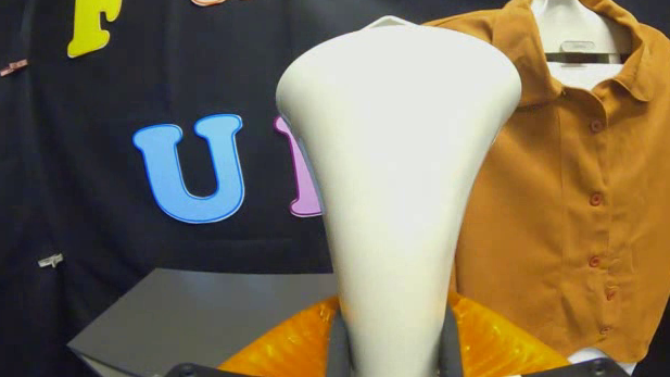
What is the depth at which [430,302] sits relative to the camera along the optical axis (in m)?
0.108

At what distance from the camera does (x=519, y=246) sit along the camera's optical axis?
1.172ft

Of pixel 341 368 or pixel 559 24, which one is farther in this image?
pixel 559 24

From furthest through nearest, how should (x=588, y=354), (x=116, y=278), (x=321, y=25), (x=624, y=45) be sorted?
1. (x=116, y=278)
2. (x=321, y=25)
3. (x=588, y=354)
4. (x=624, y=45)

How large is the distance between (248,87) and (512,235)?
2.415ft

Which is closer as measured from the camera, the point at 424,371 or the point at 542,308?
the point at 424,371

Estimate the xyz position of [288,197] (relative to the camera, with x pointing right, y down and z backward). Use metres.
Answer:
(-0.122, 0.028, -0.924)

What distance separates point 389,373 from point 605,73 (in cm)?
41.7

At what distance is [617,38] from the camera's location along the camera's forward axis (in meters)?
0.294

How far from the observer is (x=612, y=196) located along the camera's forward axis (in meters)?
0.328

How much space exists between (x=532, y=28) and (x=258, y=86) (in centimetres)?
69.9

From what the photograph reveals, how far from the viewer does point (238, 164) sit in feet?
2.962

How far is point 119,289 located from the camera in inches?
40.20

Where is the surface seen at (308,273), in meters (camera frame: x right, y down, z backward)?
(-0.079, 0.275, -0.984)

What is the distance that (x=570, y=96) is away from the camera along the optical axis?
0.306 meters

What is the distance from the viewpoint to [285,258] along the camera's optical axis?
972 millimetres

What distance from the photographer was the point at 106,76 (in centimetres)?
82.5

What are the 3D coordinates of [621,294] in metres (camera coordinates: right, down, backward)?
(0.368, 0.186, -0.344)

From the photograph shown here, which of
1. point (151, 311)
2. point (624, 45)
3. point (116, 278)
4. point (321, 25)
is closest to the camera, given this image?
point (624, 45)

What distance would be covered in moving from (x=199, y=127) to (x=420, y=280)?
88.4 centimetres

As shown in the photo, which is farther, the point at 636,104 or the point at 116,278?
the point at 116,278

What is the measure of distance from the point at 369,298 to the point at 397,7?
91.2 centimetres

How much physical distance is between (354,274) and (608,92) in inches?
15.09
